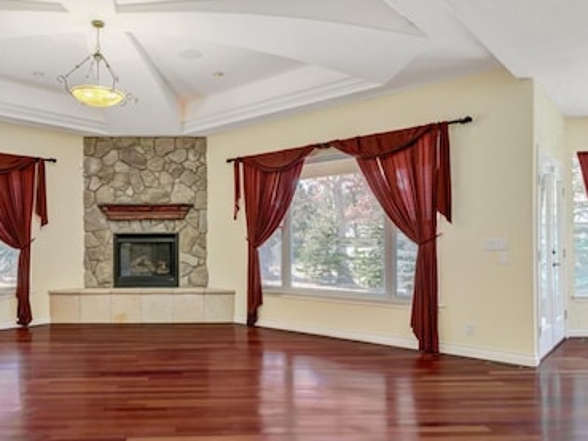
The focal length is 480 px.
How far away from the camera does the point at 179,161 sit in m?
6.83

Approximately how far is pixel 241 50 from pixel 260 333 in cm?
325

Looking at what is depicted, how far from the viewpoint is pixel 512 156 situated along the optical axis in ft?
15.5

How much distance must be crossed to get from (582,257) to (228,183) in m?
4.49

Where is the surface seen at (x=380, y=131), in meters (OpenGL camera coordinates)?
(0.90, 0.96, -5.50)

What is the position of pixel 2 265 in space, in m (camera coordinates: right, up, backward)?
(-3.88, -0.58, -5.82)

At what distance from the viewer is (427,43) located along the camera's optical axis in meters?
4.10

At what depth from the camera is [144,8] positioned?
3.62 metres

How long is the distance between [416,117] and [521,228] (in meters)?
1.52

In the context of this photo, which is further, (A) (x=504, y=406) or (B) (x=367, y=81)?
(B) (x=367, y=81)

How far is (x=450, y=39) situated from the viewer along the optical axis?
4.05m

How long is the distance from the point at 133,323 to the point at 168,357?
2083mm

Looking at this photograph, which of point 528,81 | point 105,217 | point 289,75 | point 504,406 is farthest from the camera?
point 105,217

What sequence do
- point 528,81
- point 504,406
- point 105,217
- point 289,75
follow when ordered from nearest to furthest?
1. point 504,406
2. point 528,81
3. point 289,75
4. point 105,217

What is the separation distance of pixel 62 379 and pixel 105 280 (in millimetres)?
3128

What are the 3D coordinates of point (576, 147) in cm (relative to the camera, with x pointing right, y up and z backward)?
(328, 84, -629)

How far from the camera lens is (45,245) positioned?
6.14m

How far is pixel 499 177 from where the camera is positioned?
4.78m

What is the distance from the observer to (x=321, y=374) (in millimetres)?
4025

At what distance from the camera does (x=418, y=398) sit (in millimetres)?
3454

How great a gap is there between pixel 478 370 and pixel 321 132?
10.2 feet

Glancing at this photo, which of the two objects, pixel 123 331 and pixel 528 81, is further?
pixel 123 331

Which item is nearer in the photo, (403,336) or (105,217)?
(403,336)
